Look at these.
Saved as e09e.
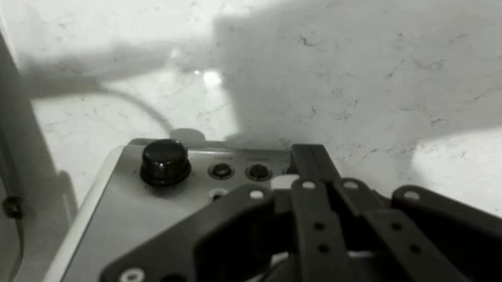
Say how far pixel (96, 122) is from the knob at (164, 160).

86 mm.

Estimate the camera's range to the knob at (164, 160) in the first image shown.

205 mm.

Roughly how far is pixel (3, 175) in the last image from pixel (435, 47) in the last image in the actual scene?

282 mm.

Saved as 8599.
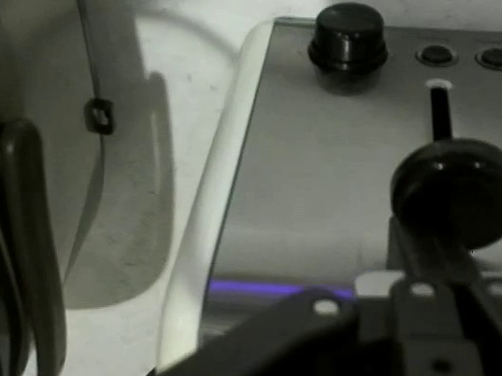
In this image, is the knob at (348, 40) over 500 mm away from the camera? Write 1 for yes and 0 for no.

0

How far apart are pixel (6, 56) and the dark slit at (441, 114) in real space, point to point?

142 mm.

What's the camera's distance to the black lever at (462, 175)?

158 mm.

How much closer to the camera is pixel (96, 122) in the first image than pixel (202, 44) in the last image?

63 mm.

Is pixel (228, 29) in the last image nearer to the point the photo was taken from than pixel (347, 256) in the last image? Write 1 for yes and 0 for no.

0

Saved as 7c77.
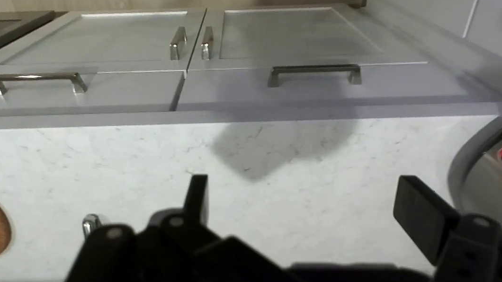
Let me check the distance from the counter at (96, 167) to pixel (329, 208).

323 mm.

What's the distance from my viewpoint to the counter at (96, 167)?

443 mm.

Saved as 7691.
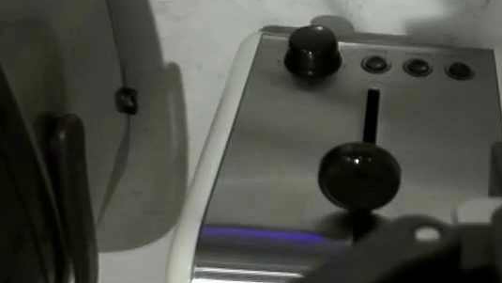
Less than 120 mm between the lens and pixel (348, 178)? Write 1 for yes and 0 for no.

0

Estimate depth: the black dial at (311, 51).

344 mm.

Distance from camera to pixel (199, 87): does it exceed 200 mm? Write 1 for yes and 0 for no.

1

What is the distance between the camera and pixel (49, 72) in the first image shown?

236 mm.

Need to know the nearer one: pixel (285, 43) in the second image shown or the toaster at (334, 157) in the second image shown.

The toaster at (334, 157) in the second image shown.

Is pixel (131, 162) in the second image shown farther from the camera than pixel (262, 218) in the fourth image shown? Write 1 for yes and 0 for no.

1

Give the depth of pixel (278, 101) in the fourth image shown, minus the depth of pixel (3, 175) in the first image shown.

108 mm.

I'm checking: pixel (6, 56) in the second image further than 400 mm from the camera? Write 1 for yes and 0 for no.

0

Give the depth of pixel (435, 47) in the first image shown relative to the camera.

230 mm.

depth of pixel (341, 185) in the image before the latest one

478 mm.

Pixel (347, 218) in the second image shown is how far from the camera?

198 mm.

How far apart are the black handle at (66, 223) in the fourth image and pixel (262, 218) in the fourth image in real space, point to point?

106 mm.

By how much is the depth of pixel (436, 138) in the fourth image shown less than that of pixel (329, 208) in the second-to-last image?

184 mm.

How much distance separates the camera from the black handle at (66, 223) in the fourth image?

349 mm.

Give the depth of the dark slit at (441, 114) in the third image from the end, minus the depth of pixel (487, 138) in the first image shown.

-40 mm.

